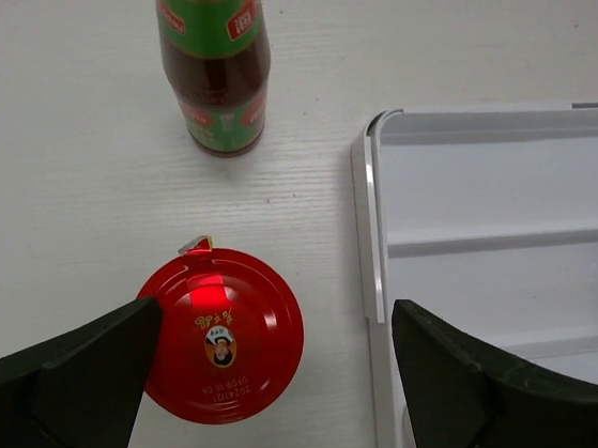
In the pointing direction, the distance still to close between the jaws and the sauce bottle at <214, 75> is 9 centimeters.
